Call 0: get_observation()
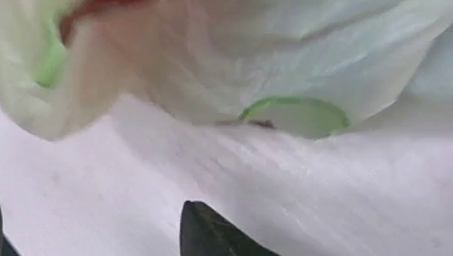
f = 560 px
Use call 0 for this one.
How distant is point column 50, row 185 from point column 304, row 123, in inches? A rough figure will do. about 5 inches
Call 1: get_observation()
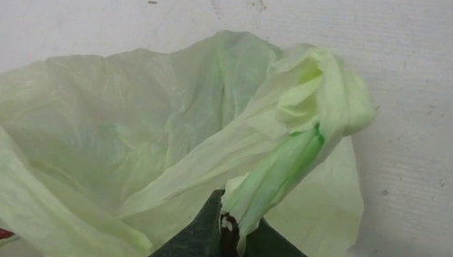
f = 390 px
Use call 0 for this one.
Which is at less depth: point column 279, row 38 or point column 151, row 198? point column 279, row 38
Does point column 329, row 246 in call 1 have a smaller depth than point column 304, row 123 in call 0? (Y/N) N
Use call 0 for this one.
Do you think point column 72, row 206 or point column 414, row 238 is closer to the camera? point column 414, row 238
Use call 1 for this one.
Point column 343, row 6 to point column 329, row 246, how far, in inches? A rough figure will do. about 8 inches
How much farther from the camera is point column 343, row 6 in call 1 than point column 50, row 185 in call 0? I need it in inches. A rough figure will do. 4 inches
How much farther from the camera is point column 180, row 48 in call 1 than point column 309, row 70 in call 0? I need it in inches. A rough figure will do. 10 inches
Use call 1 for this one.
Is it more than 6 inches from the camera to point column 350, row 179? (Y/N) Y
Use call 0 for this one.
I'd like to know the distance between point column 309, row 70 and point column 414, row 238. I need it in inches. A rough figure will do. about 3 inches
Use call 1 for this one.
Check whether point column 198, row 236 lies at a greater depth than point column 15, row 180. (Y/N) N
